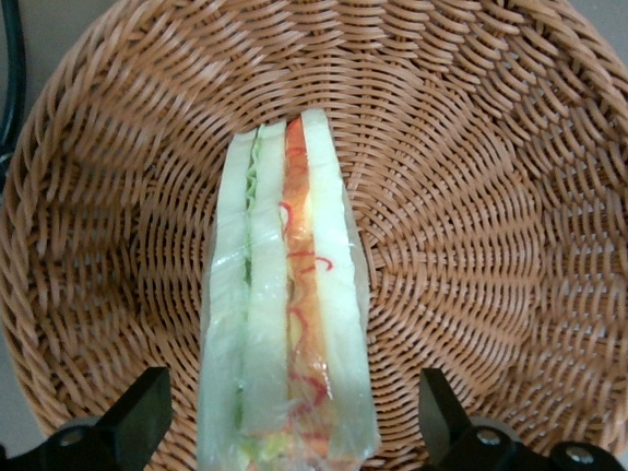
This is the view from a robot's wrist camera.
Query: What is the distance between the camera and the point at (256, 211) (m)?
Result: 0.164 m from the camera.
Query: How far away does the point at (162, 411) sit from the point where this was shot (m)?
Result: I'd estimate 0.142 m.
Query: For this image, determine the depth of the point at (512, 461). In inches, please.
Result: Roughly 3.8 in.
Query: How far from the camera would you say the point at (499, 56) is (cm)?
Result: Depth: 19.0 cm.
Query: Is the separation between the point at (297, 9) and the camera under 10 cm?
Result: nope
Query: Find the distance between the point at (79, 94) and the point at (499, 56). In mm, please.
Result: Approximately 182 mm.
